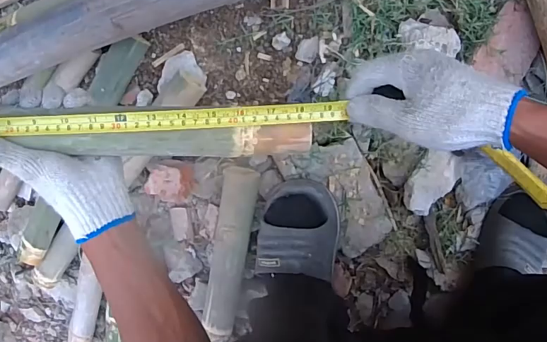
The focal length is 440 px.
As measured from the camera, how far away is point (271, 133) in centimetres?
38.2

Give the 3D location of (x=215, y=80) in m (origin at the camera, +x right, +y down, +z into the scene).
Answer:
(-0.080, -0.124, 0.588)

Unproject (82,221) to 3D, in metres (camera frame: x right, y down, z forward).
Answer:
(-0.164, 0.049, 0.353)

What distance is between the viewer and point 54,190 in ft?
1.106

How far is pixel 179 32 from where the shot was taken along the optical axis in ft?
1.889

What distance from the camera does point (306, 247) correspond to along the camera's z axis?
21.37 inches

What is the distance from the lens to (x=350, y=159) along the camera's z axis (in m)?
0.568

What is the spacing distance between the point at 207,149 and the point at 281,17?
26.8cm

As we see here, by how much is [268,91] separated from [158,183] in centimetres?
19.4

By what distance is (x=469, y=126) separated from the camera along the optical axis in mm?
306

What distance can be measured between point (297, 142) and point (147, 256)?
17.3 cm

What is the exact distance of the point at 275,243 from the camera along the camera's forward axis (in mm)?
558

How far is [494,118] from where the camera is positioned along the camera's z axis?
29.3 centimetres

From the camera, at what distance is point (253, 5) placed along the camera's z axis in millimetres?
559

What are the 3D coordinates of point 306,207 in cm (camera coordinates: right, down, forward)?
(4.1, 4.6, 54.4)
